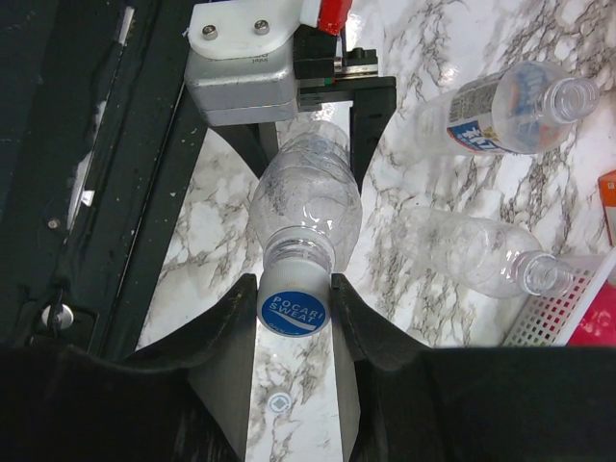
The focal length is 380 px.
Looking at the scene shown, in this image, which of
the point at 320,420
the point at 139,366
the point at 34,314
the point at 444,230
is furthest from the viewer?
the point at 320,420

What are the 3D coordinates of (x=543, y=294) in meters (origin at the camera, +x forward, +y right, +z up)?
(0.258, 0.160, -0.042)

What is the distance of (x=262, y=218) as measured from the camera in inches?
7.42

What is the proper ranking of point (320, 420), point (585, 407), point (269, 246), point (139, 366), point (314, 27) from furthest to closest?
1. point (320, 420)
2. point (269, 246)
3. point (314, 27)
4. point (139, 366)
5. point (585, 407)

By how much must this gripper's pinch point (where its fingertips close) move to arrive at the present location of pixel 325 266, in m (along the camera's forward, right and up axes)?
(0.009, 0.012, 0.006)

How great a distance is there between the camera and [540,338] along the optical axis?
430mm

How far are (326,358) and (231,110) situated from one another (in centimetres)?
37.5

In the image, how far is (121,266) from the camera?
0.41m

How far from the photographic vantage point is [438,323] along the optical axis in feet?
1.58

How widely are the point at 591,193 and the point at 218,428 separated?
573 mm

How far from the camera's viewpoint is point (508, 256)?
0.935ft

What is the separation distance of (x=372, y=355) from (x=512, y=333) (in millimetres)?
498

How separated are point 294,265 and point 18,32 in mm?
391

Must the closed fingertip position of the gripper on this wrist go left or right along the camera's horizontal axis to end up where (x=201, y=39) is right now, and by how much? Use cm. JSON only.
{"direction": "left", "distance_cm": 3.5}

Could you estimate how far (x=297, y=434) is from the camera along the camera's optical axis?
1.546 ft

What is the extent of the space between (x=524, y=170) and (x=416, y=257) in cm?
19.0

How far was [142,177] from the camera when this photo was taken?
0.39 metres

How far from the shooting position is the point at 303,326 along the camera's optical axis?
0.489ft

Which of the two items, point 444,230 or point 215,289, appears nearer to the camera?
point 444,230

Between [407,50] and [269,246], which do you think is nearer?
[269,246]

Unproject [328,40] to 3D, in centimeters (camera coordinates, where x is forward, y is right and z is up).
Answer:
(13.8, 0.7, 7.1)

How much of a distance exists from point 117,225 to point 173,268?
2.86 inches

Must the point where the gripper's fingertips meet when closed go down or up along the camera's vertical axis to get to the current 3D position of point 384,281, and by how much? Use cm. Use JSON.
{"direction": "down", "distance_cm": 3.9}

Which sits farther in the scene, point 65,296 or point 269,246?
point 65,296

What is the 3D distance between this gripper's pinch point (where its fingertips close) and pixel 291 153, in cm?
9.6

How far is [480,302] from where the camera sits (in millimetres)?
489

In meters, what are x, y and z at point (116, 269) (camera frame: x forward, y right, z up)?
(0.404, -0.208, -0.040)
